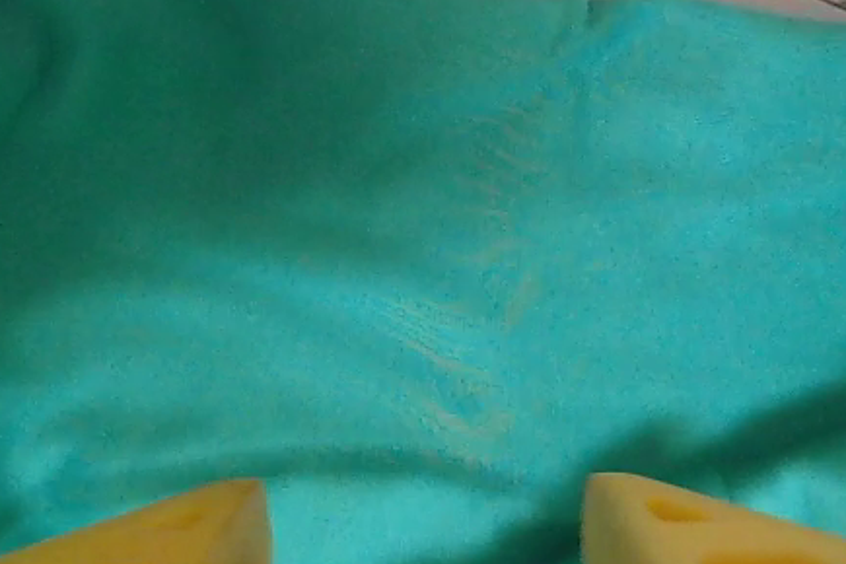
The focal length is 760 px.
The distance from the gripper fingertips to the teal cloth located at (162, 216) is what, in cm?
It measures 6.8cm.
